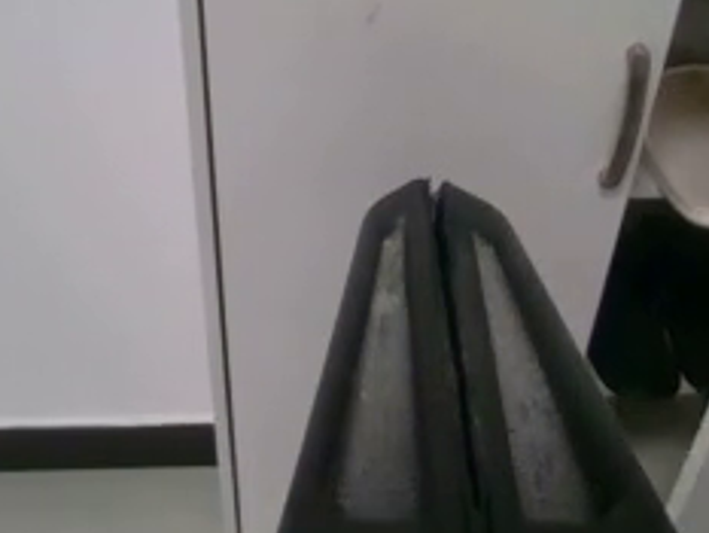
- Depth reading at point x=56, y=318 in inches?
- roughly 40.0 inches
- Checking: how far is point x=50, y=102 from my camera right now in inches?
- roughly 33.3 inches
- How far are point x=22, y=525 and point x=111, y=421 from each other in inches?
- roughly 5.8 inches
